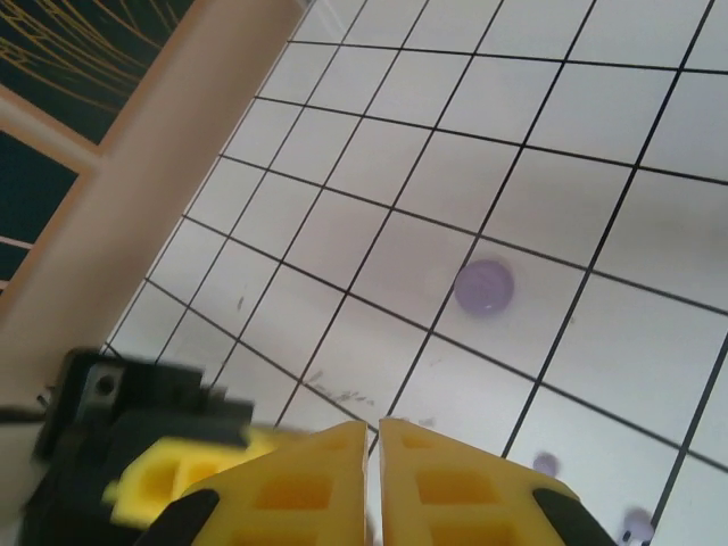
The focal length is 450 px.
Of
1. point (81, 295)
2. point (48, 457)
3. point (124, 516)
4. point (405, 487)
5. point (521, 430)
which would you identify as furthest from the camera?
point (81, 295)

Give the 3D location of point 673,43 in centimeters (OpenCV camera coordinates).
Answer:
(27.9, -21.0, 39.9)

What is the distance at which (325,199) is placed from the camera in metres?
0.518

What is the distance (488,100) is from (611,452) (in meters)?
0.346

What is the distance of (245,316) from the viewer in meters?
0.509

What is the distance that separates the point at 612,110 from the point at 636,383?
24.3cm

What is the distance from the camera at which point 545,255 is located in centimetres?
38.5

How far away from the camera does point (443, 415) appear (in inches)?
14.75

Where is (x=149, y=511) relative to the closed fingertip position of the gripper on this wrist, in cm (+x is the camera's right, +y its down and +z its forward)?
(-5.5, 2.4, 1.7)

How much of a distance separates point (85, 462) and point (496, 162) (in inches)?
16.17

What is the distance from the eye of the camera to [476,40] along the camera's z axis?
0.503 metres

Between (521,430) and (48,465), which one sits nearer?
(48,465)

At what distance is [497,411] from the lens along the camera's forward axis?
357 millimetres

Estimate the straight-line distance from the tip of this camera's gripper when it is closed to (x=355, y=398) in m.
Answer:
0.331

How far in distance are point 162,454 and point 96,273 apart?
601 millimetres

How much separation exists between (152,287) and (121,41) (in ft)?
1.022

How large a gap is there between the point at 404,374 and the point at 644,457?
0.616 ft

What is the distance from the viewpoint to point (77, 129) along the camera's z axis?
0.551 m

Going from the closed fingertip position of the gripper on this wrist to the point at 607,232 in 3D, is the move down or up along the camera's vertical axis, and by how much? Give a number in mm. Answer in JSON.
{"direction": "up", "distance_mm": 72}

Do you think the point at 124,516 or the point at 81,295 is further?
the point at 81,295

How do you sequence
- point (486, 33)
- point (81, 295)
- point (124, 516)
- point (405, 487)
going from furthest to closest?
point (81, 295), point (486, 33), point (124, 516), point (405, 487)

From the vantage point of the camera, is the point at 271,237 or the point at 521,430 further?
the point at 271,237

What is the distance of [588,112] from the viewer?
0.413 metres

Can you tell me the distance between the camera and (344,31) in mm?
613

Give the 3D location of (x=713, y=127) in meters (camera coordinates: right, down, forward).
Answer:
(0.283, -0.121, 0.360)

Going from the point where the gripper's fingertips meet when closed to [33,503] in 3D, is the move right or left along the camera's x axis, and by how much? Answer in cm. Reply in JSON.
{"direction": "left", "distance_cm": 9.5}

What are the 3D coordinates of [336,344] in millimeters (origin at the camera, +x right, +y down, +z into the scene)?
(-27, 65, 444)
